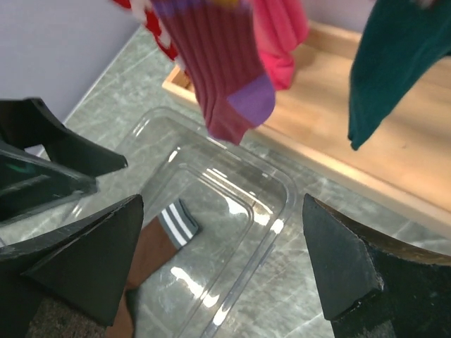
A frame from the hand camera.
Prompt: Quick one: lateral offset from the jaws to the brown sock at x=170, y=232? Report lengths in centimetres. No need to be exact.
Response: Left by 10 centimetres.

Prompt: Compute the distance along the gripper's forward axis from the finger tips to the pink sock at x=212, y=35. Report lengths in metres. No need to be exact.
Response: 0.13 metres.

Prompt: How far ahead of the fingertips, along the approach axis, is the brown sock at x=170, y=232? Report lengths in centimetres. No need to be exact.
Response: 14 centimetres.

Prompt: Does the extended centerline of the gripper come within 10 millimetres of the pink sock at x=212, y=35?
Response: No.

